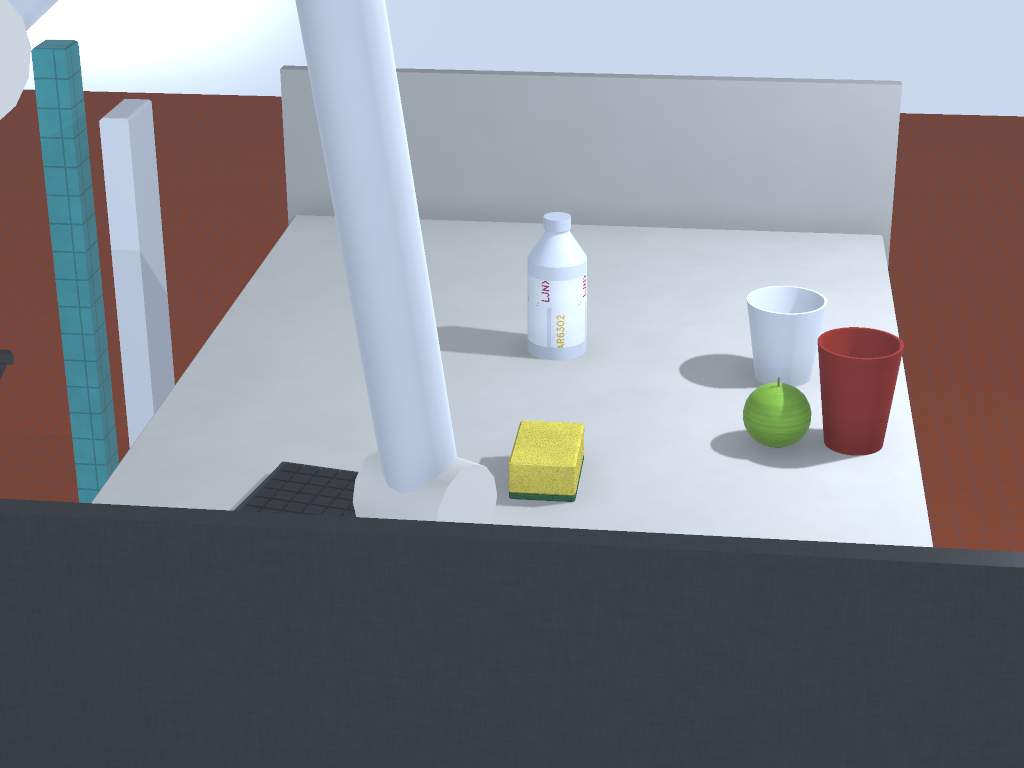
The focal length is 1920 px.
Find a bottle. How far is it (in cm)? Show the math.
Pixel: (557, 292)
Opposite edges: (557, 212), (557, 359)
Size in the image = 359 − 212 = 147 px
Real size ≈ 16.4 cm
Depth = focal length × real size ÷ size in the image = 1920 × 16.4 ÷ 147 = 214.2 cm
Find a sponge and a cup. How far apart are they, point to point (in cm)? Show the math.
Sponge: pixel (546, 461), depth ≈ 180.6 cm
Cup: pixel (857, 387), depth ≈ 186.6 cm
Offset across the image ≈ 31.1 cm
Depth offset = 186.6 − 180.6 = 6.0 cm
Distance = √(offset across the image² + depth offset²) = √(31.1² + 6.0²) = 31.7 cm
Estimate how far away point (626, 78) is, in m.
2.48
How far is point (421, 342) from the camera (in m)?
1.42
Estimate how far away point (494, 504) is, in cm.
153.1
